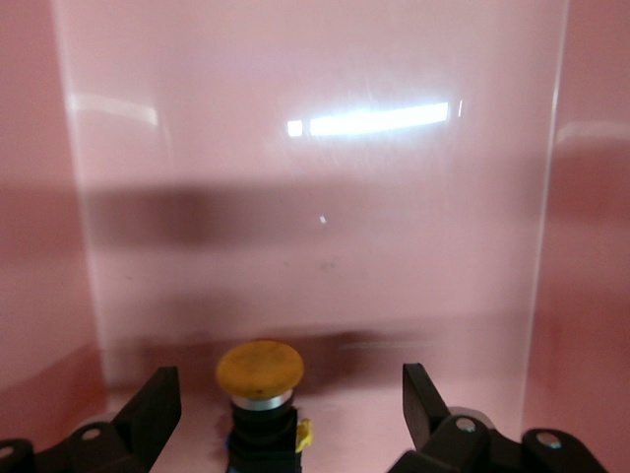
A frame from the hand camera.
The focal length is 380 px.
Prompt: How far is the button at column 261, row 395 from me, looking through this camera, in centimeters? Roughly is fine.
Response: 16

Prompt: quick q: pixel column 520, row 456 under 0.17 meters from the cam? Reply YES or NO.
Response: YES

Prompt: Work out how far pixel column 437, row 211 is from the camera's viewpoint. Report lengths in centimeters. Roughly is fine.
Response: 18

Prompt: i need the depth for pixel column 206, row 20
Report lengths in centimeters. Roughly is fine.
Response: 16

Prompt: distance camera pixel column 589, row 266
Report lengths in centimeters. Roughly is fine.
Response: 15

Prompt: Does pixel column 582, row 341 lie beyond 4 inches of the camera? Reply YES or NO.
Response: YES

